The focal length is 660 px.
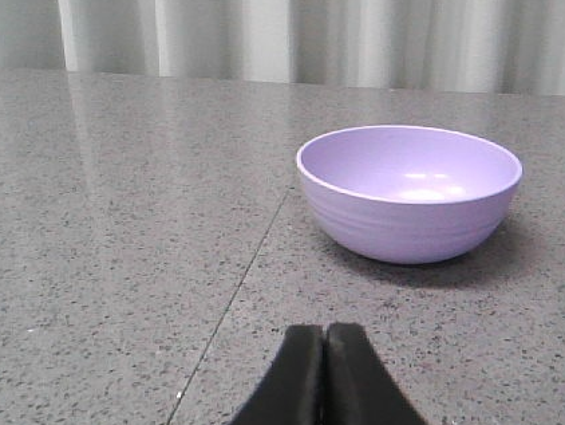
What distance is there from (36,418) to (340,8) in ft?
2.12

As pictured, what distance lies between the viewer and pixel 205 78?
0.87m

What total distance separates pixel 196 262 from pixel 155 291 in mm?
37

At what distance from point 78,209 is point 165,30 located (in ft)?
1.39

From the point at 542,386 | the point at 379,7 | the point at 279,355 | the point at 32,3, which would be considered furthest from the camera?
the point at 32,3

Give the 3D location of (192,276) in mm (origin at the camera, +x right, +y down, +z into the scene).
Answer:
(-52, 37, 388)

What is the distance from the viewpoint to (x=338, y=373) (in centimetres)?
9.7

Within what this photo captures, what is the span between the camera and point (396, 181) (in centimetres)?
45.0

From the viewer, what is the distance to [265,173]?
1.761 feet

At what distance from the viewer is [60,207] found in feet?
1.57

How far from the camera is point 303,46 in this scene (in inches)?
32.46

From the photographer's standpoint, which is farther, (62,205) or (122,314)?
(62,205)

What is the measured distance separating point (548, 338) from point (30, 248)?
0.30m

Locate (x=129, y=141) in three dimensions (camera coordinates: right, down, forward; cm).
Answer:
(-13.8, -6.4, 61.4)

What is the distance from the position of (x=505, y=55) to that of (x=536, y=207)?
37.1 centimetres

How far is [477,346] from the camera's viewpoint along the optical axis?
0.32m

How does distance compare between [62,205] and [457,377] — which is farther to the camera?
[62,205]

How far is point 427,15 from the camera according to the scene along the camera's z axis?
0.79 m

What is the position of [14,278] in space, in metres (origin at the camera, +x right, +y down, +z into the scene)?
(-0.151, 0.037, 0.390)

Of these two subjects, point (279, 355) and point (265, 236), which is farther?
point (265, 236)

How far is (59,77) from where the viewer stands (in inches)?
33.18

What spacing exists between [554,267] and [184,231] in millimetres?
234

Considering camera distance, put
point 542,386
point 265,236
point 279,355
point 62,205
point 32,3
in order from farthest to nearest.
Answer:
point 32,3
point 62,205
point 265,236
point 542,386
point 279,355
